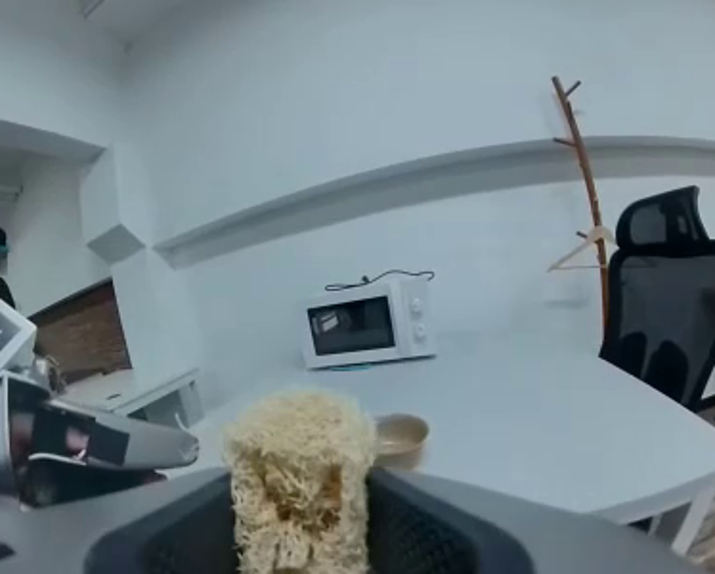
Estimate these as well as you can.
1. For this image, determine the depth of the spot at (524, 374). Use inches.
24.5
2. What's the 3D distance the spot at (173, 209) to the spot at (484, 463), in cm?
169.9
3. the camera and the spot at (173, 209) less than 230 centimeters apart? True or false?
True.
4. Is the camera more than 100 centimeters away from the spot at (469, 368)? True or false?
False.
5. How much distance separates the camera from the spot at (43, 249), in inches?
65.0
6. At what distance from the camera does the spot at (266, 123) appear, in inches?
50.6
